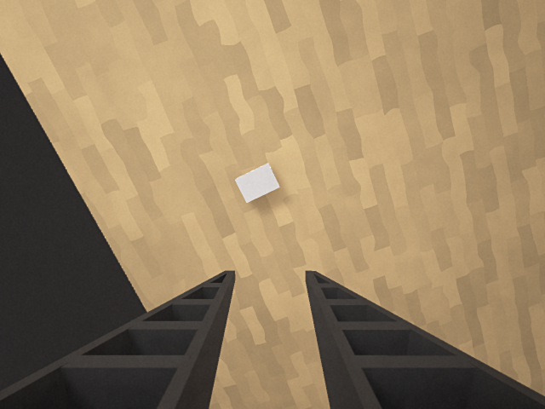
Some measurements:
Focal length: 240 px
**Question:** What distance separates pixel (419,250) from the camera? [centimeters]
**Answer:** I'd say 24.1 cm.

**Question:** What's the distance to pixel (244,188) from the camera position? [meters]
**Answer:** Roughly 0.206 m from the viewpoint.

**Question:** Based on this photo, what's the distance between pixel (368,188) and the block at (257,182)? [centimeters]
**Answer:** Roughly 10.6 cm.

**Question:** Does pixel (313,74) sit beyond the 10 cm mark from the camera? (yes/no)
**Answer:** Yes.

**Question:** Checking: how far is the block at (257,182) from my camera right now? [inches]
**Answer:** Roughly 8.1 in from the viewpoint.

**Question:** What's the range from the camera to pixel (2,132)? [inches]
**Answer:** The camera is 20.7 in from pixel (2,132).

